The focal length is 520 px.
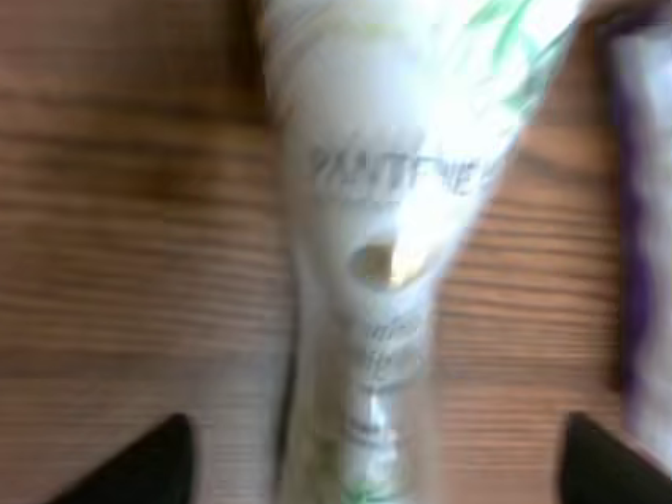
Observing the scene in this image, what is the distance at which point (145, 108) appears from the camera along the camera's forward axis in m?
0.126

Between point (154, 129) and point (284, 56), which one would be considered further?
point (154, 129)

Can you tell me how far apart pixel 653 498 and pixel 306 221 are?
0.067 m

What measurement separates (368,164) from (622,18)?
0.299ft

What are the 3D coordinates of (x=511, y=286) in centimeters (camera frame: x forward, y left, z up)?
(14.9, -5.2, -1.0)

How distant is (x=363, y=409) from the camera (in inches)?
3.72

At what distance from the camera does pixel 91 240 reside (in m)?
0.135

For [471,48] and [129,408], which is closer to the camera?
[471,48]

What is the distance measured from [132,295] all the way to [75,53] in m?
0.061

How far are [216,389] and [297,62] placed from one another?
10.0 cm

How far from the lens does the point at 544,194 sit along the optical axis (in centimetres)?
14.1

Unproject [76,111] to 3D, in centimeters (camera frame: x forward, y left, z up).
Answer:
(12.5, 6.1, 3.3)

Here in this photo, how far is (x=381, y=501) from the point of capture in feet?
0.325

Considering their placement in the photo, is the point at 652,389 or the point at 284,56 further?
the point at 652,389

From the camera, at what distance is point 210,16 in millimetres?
121

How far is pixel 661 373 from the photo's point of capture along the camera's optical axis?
133mm

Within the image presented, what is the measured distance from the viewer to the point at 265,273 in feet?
0.465

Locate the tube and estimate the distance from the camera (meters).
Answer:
(390, 211), 0.087 meters
